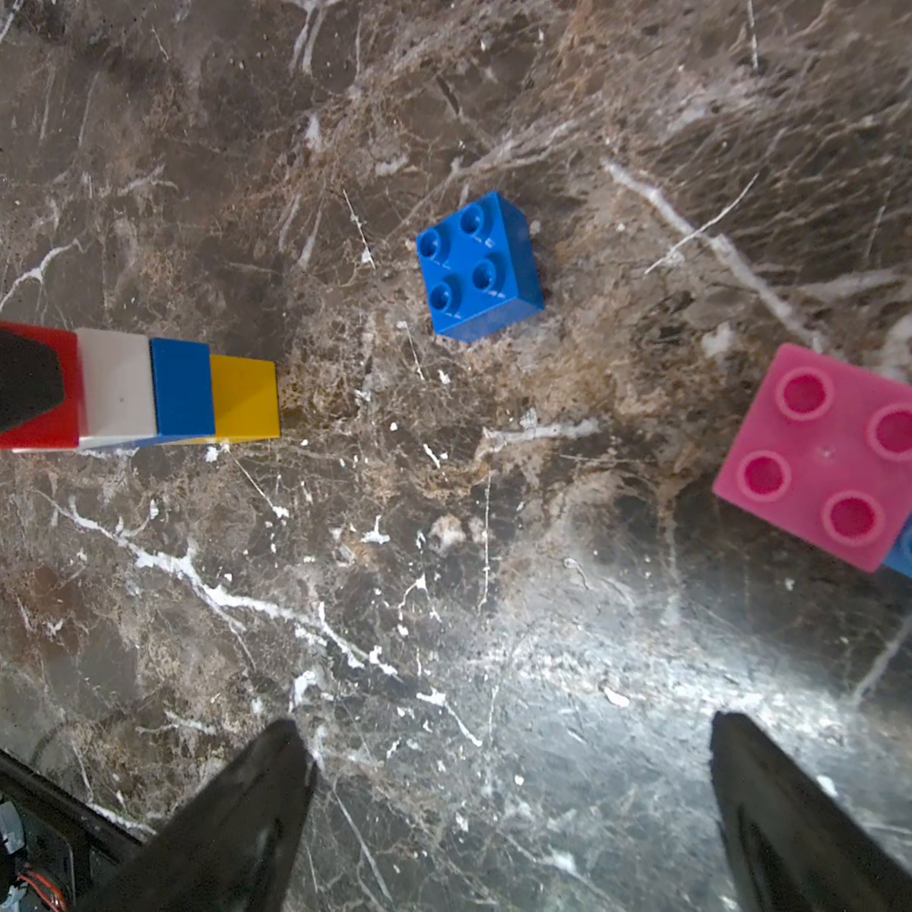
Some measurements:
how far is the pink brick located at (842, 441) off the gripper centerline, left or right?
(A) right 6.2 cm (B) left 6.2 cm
(A)
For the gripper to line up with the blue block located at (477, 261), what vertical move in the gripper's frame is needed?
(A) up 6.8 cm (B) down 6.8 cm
(A)
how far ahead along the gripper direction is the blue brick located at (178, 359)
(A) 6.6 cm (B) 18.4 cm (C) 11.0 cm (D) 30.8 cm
(C)
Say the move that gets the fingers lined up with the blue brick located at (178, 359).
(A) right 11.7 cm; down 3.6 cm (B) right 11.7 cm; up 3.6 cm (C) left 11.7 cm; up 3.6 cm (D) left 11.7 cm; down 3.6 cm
(C)
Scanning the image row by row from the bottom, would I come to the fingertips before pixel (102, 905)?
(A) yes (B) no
(B)
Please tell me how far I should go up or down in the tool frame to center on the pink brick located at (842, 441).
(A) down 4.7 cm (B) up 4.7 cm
(B)
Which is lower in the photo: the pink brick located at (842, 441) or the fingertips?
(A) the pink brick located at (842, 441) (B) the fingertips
(B)
